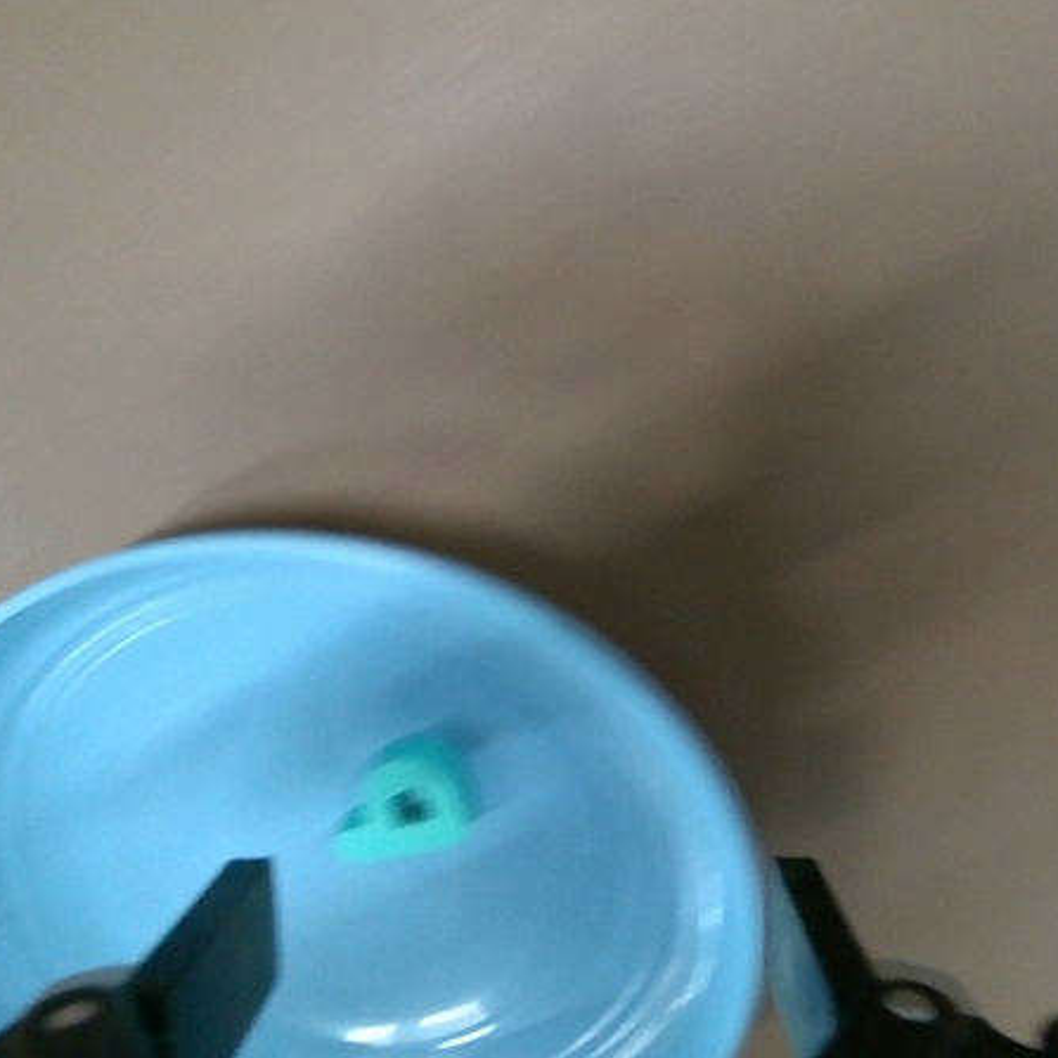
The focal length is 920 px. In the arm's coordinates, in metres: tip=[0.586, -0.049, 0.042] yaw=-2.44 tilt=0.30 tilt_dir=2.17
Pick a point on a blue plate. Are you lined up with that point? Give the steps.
Blue plate: pixel (505, 834)
Going straight down, the gripper lands at: (539, 756)
Gap right in the image ≈ -0.009 m
Gap up in the image ≈ -0.021 m
Image right, in the arm's axes = (cos(yaw), sin(yaw)) = (cos(-2.44), sin(-2.44)) = (-0.764, -0.645)
Image up, in the arm's axes = (-sin(yaw), cos(yaw)) = (0.645, -0.764)
Move = gap right × image right + gap up × image up = -0.009 × (-0.764, -0.645) + (-0.021) × (0.645, -0.764) = (-0.007, 0.022) m
Target = tip + move = (0.586, -0.049) + (-0.007, 0.022) = (0.579, -0.027) m
Length of the move = √((-0.007)² + 0.022²) = 0.023 m
Lined up (within 0.02 m)? 0.023 ≥ 0.02, so no
